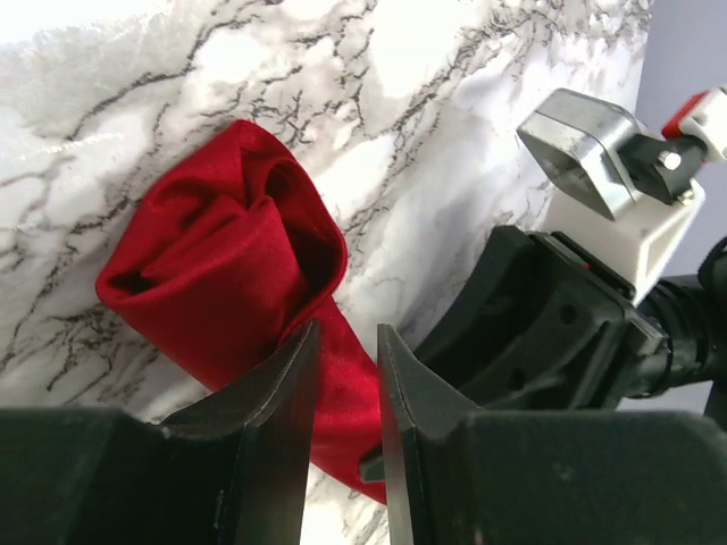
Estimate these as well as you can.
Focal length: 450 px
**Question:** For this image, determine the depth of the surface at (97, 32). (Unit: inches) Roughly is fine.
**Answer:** That's 4 in.

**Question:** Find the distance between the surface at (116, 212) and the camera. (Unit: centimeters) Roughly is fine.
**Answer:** 11 cm or so.

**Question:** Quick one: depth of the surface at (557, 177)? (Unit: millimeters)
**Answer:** Depth: 182 mm.

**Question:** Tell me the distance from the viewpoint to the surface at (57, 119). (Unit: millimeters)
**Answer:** Roughly 100 mm from the viewpoint.

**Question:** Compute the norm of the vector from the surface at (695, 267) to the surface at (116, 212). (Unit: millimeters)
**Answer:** Looks like 651 mm.

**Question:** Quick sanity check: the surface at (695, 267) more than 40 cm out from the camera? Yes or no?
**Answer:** Yes

